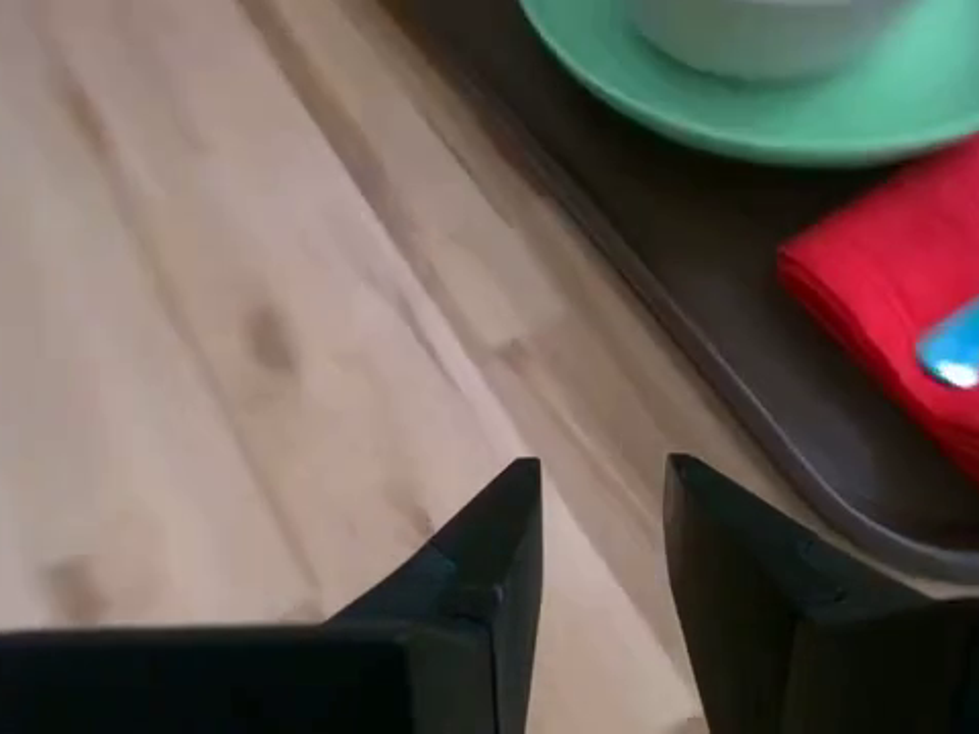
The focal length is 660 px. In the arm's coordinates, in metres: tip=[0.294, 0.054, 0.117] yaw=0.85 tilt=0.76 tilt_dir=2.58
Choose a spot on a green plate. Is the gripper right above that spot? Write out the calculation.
Green plate: pixel (975, 58)
Going straight down, the gripper lands at: (622, 563)
Offset right in the image ≈ 0.163 m
Offset up in the image ≈ 0.206 m
Image right, in the arm's axes = (cos(yaw), sin(yaw)) = (cos(0.85), sin(0.85)) = (0.660, 0.751)
Image up, in the arm's axes = (-sin(yaw), cos(yaw)) = (-0.751, 0.660)
Move = offset right * image right + offset up * image up = 0.163 * (0.660, 0.751) + 0.206 * (-0.751, 0.660) = (-0.047, 0.258) m
Target = tip + move = (0.294, 0.054) + (-0.047, 0.258) = (0.247, 0.312) m
Distance to move = sqrt((-0.047)^2 + 0.258^2) = 0.262 m
Lined up (within 0.02 m)? 0.262 >= 0.02, so no
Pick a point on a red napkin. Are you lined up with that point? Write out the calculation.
Red napkin: pixel (912, 251)
Going straight down, the gripper lands at: (622, 563)
Offset right in the image ≈ 0.115 m
Offset up in the image ≈ 0.110 m
Image right, in the arm's axes = (cos(yaw), sin(yaw)) = (cos(0.85), sin(0.85)) = (0.660, 0.751)
Image up, in the arm's axes = (-sin(yaw), cos(yaw)) = (-0.751, 0.660)
Move = offset right * image right + offset up * image up = 0.115 * (0.660, 0.751) + 0.110 * (-0.751, 0.660) = (-0.007, 0.159) m
Target = tip + move = (0.294, 0.054) + (-0.007, 0.159) = (0.287, 0.213) m
Distance to move = sqrt((-0.007)^2 + 0.159^2) = 0.159 m
Lined up (within 0.02 m)? 0.159 >= 0.02, so no
